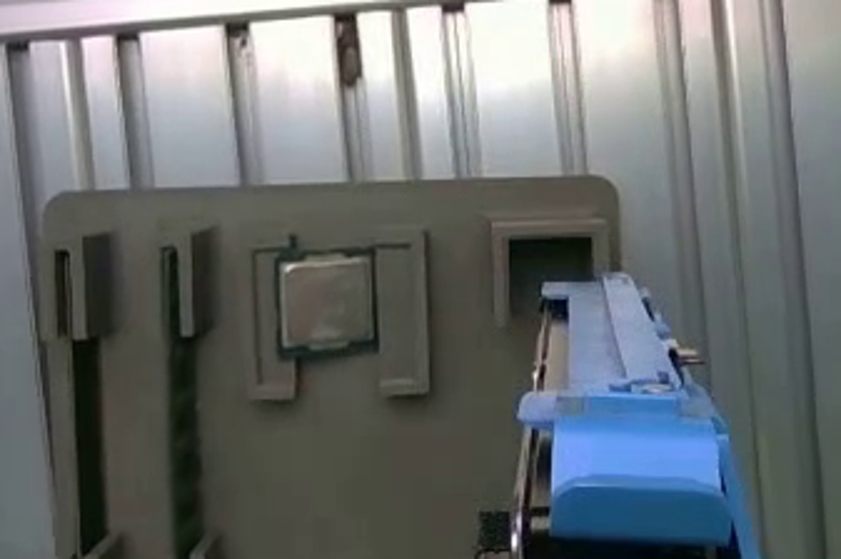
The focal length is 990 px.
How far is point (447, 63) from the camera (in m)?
0.37
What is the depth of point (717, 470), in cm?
10.9
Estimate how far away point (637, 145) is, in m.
0.37
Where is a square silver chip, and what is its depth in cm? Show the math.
Location: (328, 293)
Edge pixels: (281, 305), (373, 300)
Span in the image = sqrt((373 - 281)^2 + (305 - 300)^2) = 92 px
Actual span: about 3.2 cm
Distance from the camera = focal length * actual span / span in the image = 990 * 3.2 / 92 = 34.4 cm
